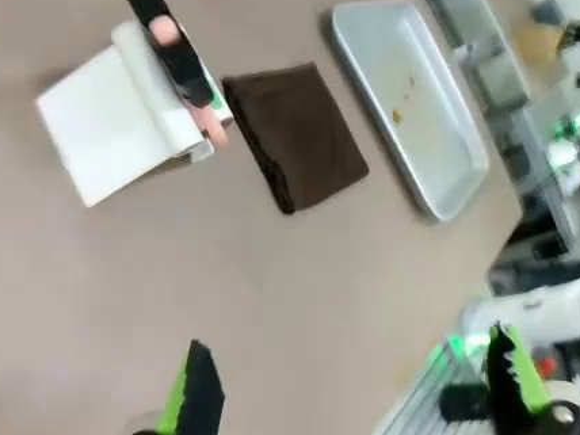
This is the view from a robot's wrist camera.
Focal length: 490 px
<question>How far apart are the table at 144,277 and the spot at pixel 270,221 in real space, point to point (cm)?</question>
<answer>15.4</answer>
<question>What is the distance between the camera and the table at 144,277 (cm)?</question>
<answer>38.9</answer>
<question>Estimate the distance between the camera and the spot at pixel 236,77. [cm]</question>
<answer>52.2</answer>
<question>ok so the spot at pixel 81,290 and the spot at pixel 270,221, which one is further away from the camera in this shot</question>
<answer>spot at pixel 270,221</answer>
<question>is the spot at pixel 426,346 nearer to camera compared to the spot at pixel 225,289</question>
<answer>no</answer>
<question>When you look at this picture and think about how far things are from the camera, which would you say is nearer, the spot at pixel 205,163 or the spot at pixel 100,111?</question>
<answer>spot at pixel 100,111</answer>
